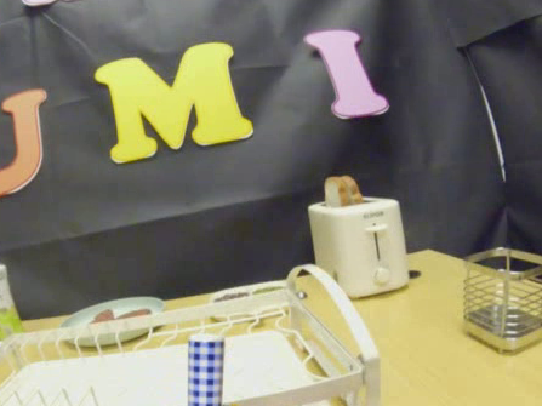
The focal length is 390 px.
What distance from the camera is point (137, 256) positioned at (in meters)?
0.858

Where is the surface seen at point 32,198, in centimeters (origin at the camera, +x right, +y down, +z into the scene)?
(-56.5, -3.2, 81.4)

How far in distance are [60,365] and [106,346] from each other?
93 mm

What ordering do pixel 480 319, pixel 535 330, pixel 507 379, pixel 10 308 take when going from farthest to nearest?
1. pixel 10 308
2. pixel 480 319
3. pixel 535 330
4. pixel 507 379

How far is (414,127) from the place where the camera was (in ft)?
3.331

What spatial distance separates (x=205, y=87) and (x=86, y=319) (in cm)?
66.5

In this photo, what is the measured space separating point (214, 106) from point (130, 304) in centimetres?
56.1

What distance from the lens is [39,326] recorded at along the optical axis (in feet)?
2.227

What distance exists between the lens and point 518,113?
902 mm

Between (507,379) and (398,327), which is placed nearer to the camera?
(507,379)

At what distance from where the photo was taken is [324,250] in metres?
0.738

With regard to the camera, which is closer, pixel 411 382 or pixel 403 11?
pixel 411 382

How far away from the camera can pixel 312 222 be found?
2.602 feet

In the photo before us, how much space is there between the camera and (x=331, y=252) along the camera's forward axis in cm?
68.5

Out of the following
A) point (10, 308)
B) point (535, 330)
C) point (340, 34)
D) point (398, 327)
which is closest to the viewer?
point (535, 330)

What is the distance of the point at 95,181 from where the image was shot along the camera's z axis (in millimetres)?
849

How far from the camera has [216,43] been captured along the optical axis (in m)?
0.928

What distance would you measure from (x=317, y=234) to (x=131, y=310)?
404 mm

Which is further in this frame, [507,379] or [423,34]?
[423,34]

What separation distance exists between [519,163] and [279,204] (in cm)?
71.6

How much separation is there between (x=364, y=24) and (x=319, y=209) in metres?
0.697

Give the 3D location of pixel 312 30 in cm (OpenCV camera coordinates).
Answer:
(13.2, -55.1, 98.2)

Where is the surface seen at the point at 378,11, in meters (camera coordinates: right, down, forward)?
(0.349, -0.675, 1.015)
